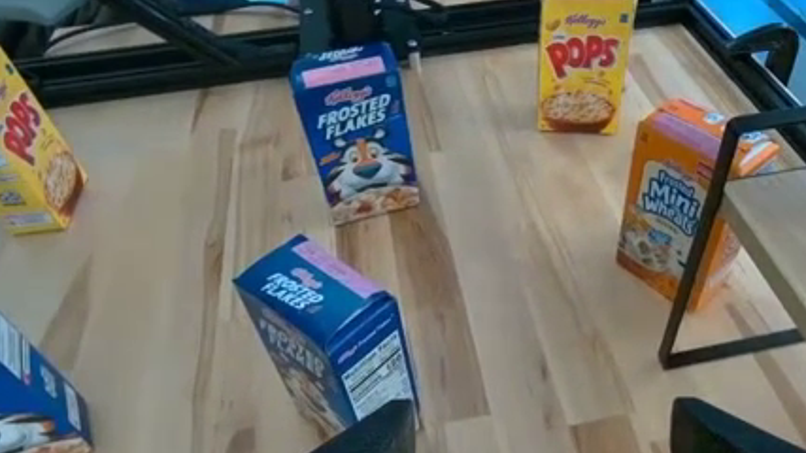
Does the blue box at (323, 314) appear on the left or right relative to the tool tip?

left

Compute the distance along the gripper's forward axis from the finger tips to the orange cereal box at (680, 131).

roughly 27.8 centimetres

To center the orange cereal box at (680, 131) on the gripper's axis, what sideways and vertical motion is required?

9.8 centimetres to the right / 3.3 centimetres up

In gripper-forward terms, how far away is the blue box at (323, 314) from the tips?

roughly 16.3 centimetres

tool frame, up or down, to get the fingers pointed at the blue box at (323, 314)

down

